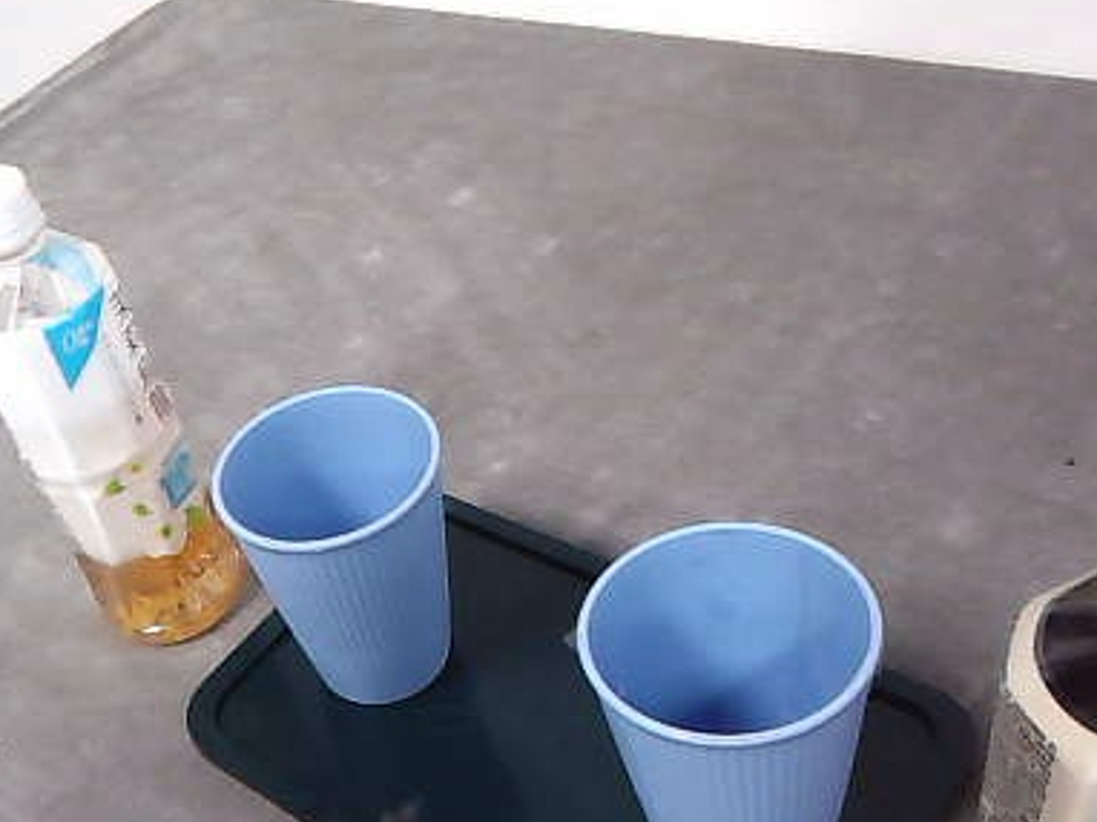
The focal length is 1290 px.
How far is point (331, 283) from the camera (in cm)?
72.5
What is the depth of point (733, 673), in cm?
43.0
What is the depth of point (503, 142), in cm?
78.6
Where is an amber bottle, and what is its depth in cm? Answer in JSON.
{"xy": [90, 415], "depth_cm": 48.3}
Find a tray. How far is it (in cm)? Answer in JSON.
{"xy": [538, 786], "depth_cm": 47.0}
